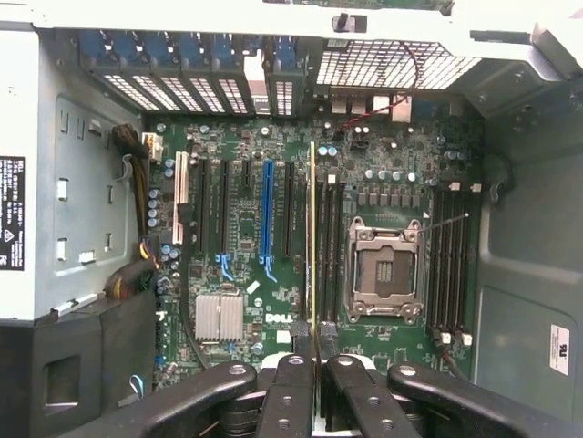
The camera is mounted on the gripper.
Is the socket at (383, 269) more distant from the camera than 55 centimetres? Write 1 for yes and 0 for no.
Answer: 0
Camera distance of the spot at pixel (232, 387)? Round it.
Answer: 9 centimetres from the camera.
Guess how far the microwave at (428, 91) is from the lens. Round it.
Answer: I can't tell, because I don't see any microwave.
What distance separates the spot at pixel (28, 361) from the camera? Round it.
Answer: It's 20 centimetres away.
